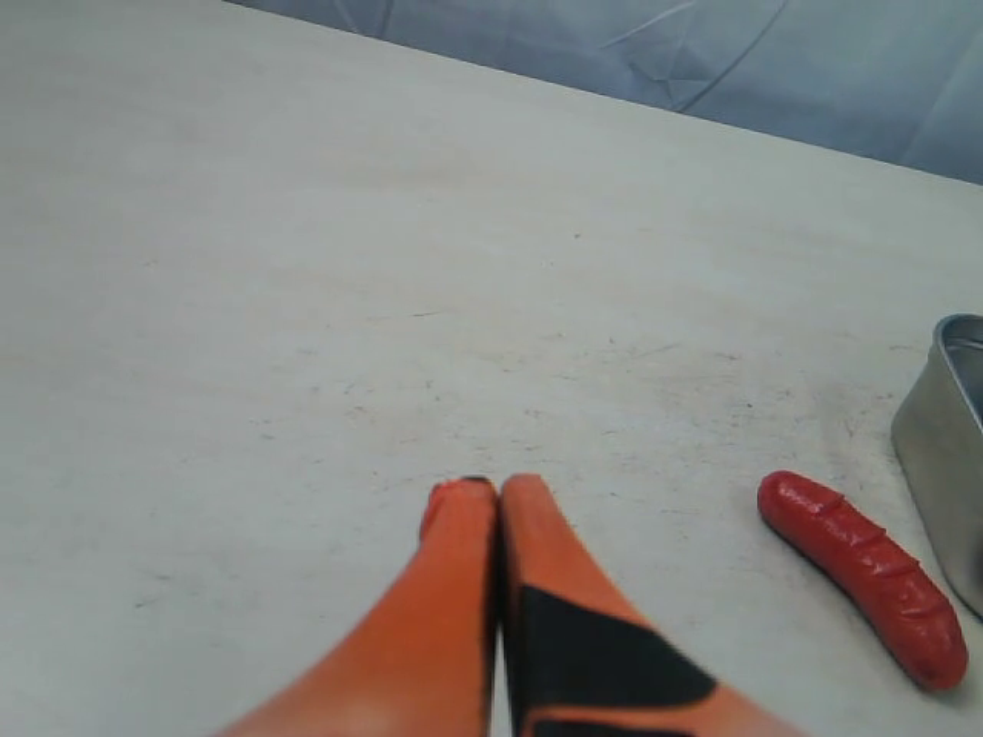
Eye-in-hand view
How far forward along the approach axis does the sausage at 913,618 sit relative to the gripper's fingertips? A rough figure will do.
Around 12 cm to go.
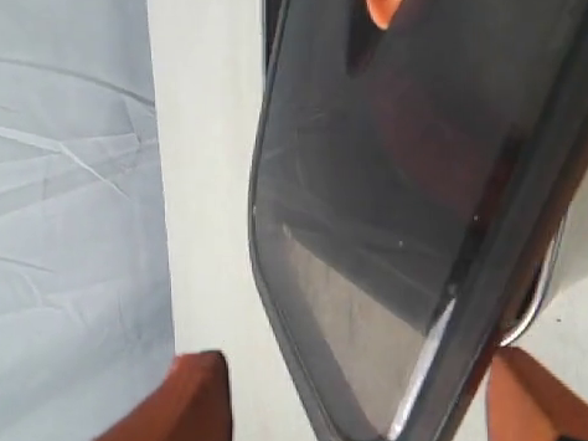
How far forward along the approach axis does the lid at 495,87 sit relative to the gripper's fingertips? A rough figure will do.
Around 2 cm to go.
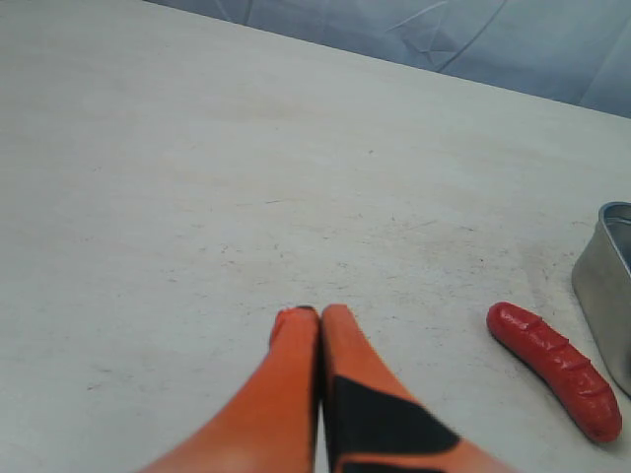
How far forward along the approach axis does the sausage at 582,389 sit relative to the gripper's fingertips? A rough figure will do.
Around 12 cm to go.
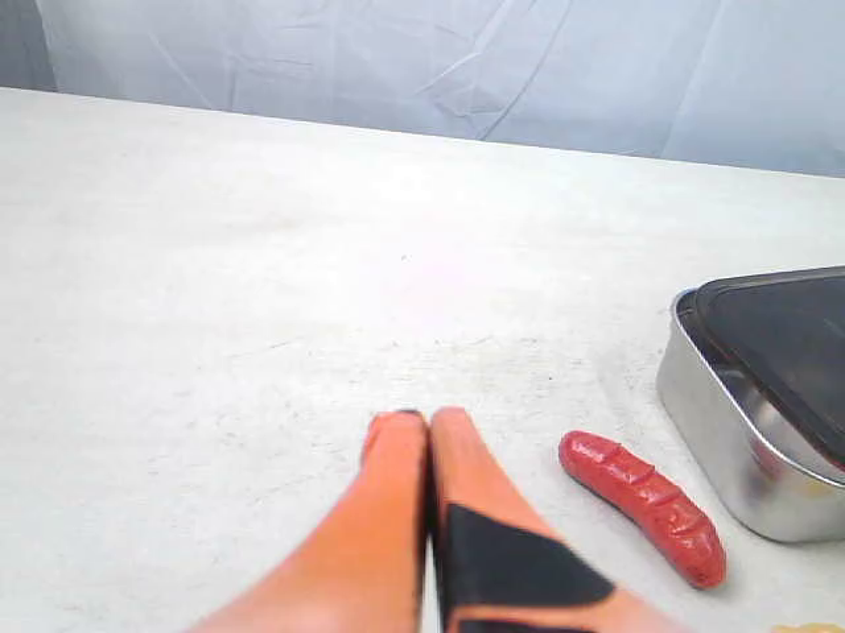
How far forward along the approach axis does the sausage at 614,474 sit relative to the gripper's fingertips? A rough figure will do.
Around 17 cm to go.
